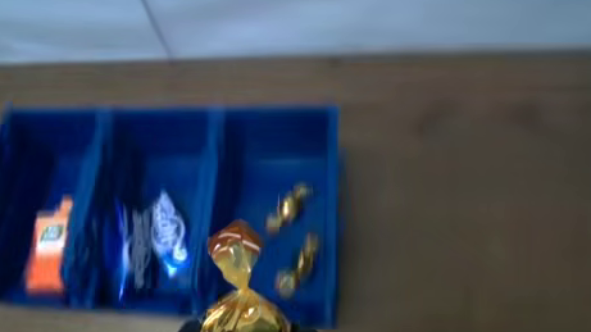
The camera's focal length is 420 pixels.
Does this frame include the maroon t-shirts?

No

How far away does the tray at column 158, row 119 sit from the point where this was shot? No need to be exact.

I'd estimate 14 in.

